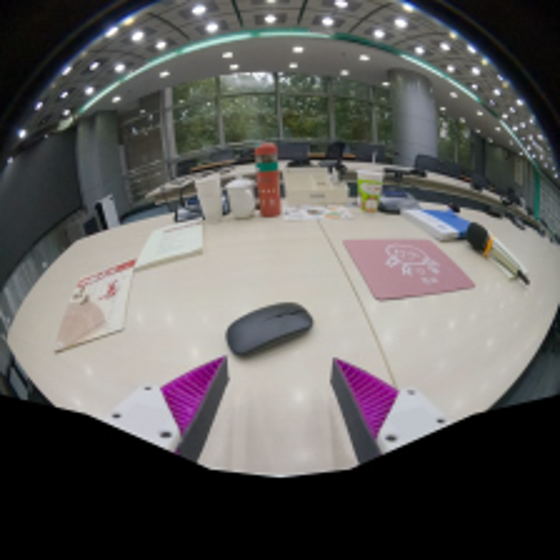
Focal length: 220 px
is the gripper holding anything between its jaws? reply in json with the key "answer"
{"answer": "no"}
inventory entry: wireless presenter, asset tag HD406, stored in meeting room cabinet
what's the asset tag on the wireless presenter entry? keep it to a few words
it's HD406
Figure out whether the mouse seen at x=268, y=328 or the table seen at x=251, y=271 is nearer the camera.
The mouse
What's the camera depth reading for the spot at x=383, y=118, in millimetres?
4183 millimetres
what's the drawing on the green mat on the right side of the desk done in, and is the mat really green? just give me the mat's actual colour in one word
pink
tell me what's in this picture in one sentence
a fisheye view of a pale desk in a big room with windows, with a dark computer mouse in front of a two-jawed gripper and booklets, a mat, cups and a red bottle around it.
